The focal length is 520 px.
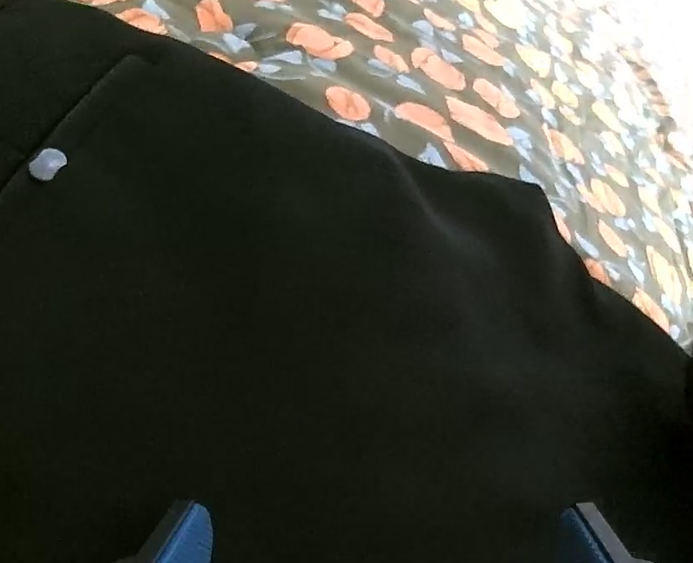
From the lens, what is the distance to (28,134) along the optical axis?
0.134m

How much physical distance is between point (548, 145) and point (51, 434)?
15.15 inches

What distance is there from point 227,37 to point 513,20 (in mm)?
392

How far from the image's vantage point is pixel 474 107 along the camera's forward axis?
35.1 centimetres

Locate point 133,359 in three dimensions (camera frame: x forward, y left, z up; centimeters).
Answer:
(12.9, 5.7, -1.9)

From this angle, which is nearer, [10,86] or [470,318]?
[10,86]

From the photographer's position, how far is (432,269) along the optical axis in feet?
0.641

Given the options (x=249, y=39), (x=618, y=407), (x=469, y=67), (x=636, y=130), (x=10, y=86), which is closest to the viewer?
(x=10, y=86)

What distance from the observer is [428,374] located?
177 mm

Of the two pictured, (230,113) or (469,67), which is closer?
(230,113)

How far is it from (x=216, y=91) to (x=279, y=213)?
2.10 inches

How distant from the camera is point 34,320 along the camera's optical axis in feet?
0.386

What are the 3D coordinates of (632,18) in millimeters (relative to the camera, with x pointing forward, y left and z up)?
(1191, -781, 792)

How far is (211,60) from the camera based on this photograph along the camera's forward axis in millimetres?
181

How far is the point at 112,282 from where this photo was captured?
13.3 cm

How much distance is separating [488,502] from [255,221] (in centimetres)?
12.4

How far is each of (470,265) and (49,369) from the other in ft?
0.521

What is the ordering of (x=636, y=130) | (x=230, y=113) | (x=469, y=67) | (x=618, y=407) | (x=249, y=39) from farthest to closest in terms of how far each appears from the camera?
(x=636, y=130) → (x=469, y=67) → (x=249, y=39) → (x=618, y=407) → (x=230, y=113)

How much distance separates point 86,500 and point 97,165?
0.094 meters

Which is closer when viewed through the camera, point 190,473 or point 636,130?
point 190,473

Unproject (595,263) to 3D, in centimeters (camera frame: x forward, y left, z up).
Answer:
(30.2, -15.6, 1.6)

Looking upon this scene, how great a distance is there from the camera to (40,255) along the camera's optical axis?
12.4 cm

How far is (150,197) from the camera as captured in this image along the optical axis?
0.148 metres
